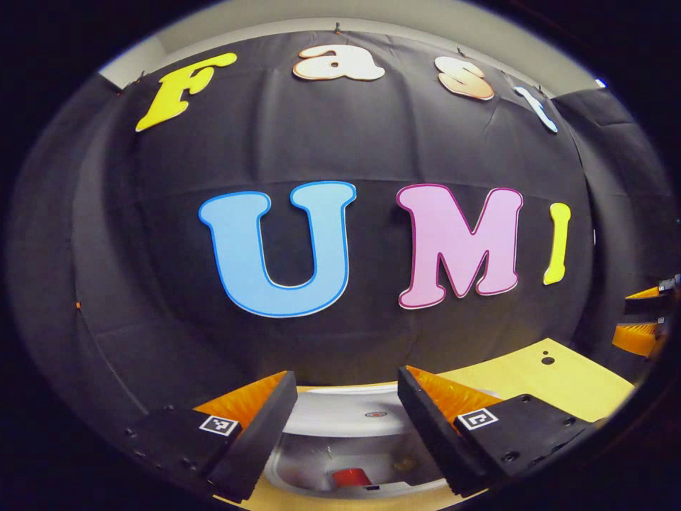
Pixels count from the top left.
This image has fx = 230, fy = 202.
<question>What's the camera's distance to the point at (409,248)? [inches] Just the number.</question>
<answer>18.1</answer>
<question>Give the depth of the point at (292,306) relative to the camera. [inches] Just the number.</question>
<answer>18.0</answer>
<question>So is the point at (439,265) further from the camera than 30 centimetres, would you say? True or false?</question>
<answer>true</answer>
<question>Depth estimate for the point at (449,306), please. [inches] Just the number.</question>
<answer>19.8</answer>
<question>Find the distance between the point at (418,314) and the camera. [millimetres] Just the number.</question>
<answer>497</answer>
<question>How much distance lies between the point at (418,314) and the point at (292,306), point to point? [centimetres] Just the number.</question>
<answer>28.9</answer>
